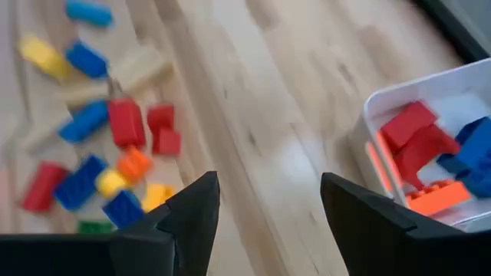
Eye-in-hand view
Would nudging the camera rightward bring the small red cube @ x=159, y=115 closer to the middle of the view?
No.
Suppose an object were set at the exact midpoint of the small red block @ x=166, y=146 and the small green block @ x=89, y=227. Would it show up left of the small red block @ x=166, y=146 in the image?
Yes.
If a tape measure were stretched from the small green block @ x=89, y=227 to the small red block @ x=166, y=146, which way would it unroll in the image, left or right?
Right.
